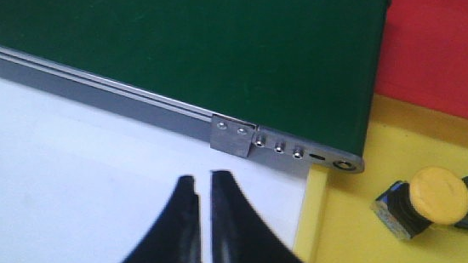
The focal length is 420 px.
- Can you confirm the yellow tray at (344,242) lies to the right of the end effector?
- yes
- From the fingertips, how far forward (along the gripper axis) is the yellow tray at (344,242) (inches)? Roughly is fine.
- about 7 inches
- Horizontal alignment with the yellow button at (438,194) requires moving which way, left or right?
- right
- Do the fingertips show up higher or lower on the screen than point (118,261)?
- higher
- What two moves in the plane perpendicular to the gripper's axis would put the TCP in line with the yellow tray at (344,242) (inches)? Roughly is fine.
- right 4 inches, down 6 inches
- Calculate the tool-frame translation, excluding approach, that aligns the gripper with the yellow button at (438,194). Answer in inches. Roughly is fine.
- right 6 inches, down 4 inches
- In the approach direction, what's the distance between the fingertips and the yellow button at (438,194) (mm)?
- about 141 millimeters
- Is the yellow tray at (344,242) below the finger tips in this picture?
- yes
